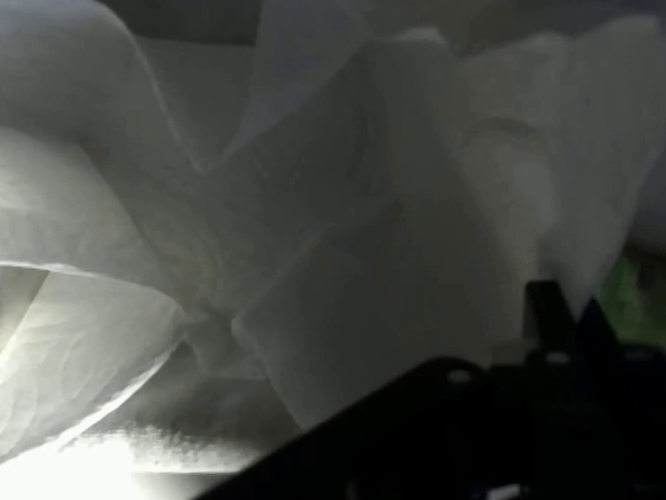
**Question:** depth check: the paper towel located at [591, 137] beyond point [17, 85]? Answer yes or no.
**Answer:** No.

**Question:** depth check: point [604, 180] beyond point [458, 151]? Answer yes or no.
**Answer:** No.

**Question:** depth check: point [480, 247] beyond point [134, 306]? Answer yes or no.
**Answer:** No.

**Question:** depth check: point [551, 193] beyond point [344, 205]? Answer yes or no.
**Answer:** No.

